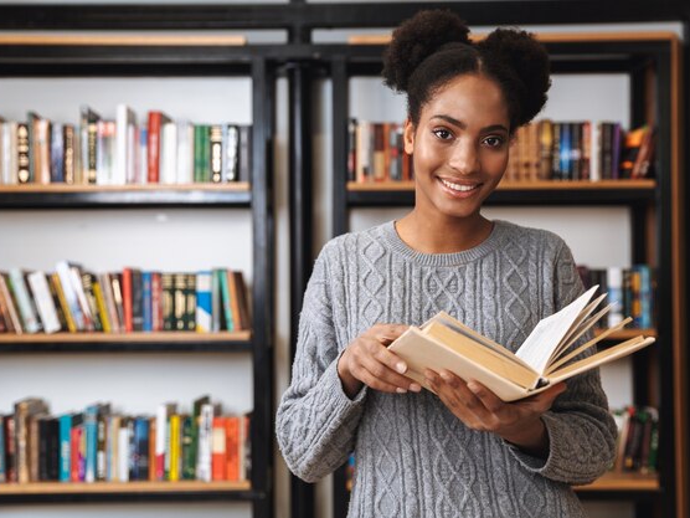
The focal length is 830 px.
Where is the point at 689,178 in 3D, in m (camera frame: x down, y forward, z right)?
(-0.28, 2.82, 1.18)

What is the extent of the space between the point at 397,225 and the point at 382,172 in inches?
62.2

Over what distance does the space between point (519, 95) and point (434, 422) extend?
0.46 meters

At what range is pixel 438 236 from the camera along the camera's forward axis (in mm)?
1153

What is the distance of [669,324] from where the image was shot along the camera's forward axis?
2.69 meters

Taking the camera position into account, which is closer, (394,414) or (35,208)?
(394,414)

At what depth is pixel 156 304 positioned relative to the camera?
9.03ft

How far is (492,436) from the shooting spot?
1.08m

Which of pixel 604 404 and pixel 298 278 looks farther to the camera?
pixel 298 278

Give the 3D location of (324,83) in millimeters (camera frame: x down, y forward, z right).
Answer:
(-645, 3042, -75)

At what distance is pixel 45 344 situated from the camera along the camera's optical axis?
2.71 m

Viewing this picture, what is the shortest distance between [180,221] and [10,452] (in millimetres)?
970

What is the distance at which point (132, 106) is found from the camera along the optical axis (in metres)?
3.05

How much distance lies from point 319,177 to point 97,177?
79 centimetres

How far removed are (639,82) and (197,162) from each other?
1614 mm

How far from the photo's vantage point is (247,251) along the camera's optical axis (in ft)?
9.96

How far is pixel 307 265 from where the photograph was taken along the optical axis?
2.89m

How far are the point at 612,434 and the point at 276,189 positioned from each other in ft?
6.86

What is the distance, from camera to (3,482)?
2727 mm

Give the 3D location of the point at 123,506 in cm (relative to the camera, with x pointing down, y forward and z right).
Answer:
(89, 298, -80)
